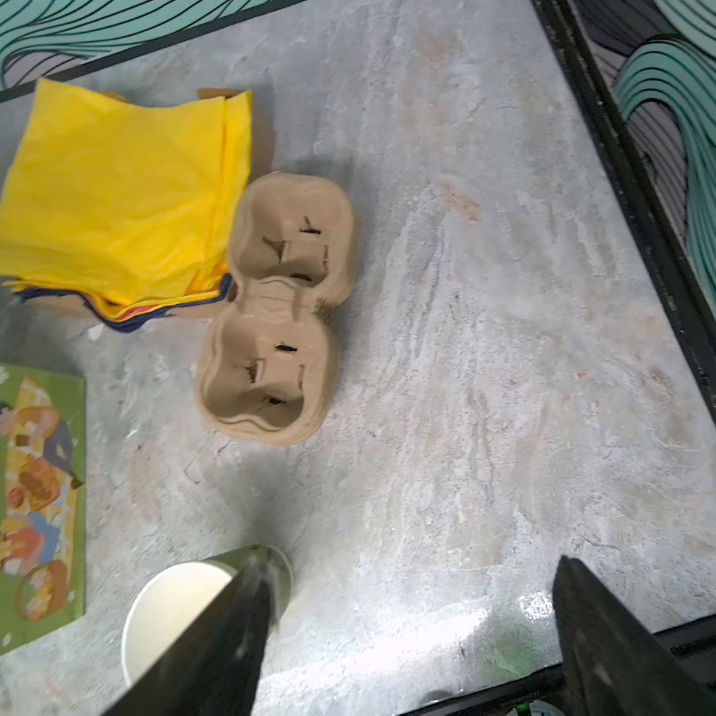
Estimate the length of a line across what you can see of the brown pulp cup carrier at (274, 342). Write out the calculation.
True size: about 21.2 cm
Edge pixels: (252, 439), (313, 177)
Size in the image = sqrt((313 - 252)^2 + (439 - 177)^2) = 269 px
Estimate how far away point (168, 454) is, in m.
0.390
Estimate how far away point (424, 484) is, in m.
0.373
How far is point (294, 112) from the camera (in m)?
0.463
